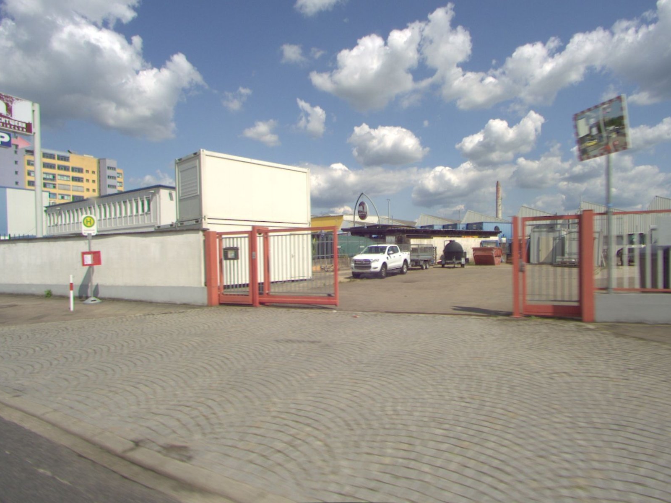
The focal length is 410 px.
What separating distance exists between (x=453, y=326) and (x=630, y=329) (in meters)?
2.99

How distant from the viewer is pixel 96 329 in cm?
902

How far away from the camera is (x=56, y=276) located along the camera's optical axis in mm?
14609

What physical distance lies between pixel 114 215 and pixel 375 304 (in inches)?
1688

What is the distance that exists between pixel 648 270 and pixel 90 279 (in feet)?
50.0

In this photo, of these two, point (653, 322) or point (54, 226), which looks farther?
point (54, 226)

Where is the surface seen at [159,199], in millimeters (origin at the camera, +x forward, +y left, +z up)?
(40718, 17130, 4848)

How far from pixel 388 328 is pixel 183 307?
257 inches

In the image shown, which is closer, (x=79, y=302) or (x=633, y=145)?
(x=633, y=145)

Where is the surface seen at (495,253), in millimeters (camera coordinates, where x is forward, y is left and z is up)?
(33548, -13220, -156)

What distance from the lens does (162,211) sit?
40.6 m

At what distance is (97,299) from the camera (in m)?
12.9

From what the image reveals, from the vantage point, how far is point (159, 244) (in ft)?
40.8

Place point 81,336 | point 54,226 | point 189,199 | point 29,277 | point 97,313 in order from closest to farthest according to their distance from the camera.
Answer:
point 81,336, point 97,313, point 29,277, point 189,199, point 54,226

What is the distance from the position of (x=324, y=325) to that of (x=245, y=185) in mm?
11989

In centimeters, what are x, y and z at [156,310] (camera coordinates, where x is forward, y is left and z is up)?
(1146, 493, -156)

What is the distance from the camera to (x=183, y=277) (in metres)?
12.0

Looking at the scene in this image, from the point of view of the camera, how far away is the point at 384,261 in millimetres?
22086

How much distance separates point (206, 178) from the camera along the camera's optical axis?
17.6 meters

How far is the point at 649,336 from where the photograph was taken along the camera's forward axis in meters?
6.43

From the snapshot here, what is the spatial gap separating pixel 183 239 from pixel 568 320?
9.97 metres

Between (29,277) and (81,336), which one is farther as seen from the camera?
(29,277)

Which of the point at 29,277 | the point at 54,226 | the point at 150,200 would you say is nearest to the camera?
the point at 29,277
